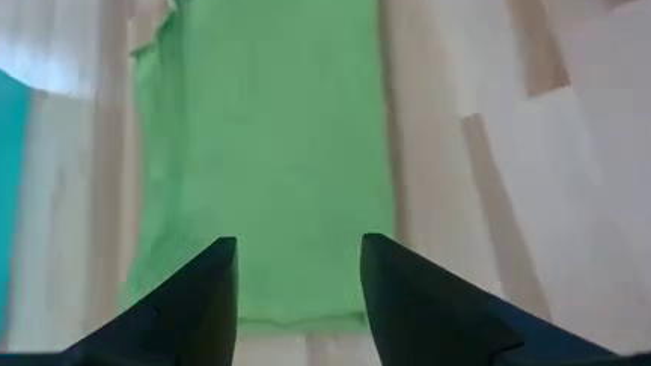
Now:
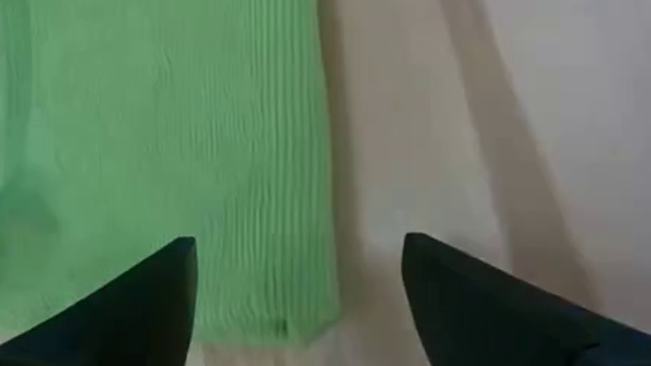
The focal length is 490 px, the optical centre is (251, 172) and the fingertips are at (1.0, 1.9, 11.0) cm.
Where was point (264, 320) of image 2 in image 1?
[351, 312]
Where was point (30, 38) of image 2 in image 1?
[185, 126]
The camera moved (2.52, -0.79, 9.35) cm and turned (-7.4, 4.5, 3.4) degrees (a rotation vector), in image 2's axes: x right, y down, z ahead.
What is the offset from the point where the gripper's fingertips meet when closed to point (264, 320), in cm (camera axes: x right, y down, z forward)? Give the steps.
Match in image 1: (351, 312)
Lens distortion: small
Without the rotation = (351, 312) rotated by (7.4, -4.5, -3.4) degrees = (315, 240)
Shift in y = 240 - 320 = -80 px
Pixels from centre = 240 - 172 = 68 px
Depth = (focal length * move down - pixels from centre * move ahead) / shift = (490 * (-0.79) - 68 * 9.35) / (-80) = (-387.1 - 635.8) / (-80) = -1022.9 / (-80) = 12.8 cm
Right of the camera = (x - centre x) * depth / focal length = (264 - 251) * 12.8 / 490 = 0.3 cm
Down from the camera = (y - centre y) * depth / focal length = (320 - 172) * 12.8 / 490 = 3.9 cm
From the fingertips = (right, down, depth) - fingertips = (0.3, 3.9, 12.8) - (1.0, 1.9, 11.0) = (-0.7, 2.0, 1.8) cm
Between the fingers? no
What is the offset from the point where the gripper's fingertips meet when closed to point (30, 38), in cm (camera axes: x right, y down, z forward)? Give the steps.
Match in image 1: (185, 126)
Lens distortion: small
Without the rotation = (185, 126) rotated by (7.4, -4.5, -3.4) degrees = (139, 65)
Shift in x = 139 - 30 = 109 px
Pixels from centre = 139 - 251 = -112 px
Depth = (focal length * move right - pixels from centre * move ahead) / shift = (490 * 2.52 - (-112) * 9.35) / 109 = (1234.8 - (-1047.2)) / 109 = 2282 / 109 = 20.9 cm
Right of the camera = (x - centre x) * depth / focal length = (30 - 251) * 20.9 / 490 = -9.4 cm
Down from the camera = (y - centre y) * depth / focal length = (38 - 172) * 20.9 / 490 = -5.7 cm
From the fingertips = (right, down, depth) - fingertips = (-9.4, -5.7, 20.9) - (1.0, 1.9, 11.0) = (-10.4, -7.6, 9.9) cm
Between the fingers? no
